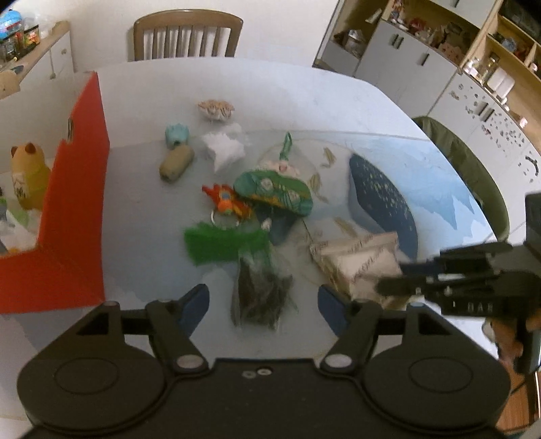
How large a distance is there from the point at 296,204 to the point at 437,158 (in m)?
0.43

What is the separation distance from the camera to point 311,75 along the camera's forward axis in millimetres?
479

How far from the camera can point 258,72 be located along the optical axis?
1.383 ft

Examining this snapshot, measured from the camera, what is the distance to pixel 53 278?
114mm

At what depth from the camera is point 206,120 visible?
0.32 metres

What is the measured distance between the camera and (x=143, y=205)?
233 millimetres

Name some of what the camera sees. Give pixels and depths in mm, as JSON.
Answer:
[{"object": "green sachet", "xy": [274, 191], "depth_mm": 238}, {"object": "small orange toy", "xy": [227, 204], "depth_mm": 237}, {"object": "tan cylinder", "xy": [177, 164], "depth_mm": 250}, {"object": "wooden chair", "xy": [188, 35], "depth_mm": 744}, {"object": "red box", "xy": [78, 203], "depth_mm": 149}, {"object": "white crinkled bag", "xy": [225, 149], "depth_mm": 277}]

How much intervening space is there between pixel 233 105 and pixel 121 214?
0.23 m

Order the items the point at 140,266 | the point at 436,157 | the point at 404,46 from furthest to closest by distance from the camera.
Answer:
the point at 404,46, the point at 436,157, the point at 140,266

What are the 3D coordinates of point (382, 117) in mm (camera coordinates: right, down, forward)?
(247, -241, 471)

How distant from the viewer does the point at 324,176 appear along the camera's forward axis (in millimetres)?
315

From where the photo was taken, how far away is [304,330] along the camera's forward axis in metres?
0.20

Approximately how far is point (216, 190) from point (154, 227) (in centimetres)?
6.9

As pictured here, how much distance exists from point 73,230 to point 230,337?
0.456 feet

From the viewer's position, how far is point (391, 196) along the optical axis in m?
0.33

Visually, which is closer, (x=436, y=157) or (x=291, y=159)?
(x=291, y=159)

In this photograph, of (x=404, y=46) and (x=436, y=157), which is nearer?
(x=436, y=157)

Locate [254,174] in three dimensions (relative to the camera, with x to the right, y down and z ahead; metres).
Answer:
(-0.012, -0.054, 0.245)
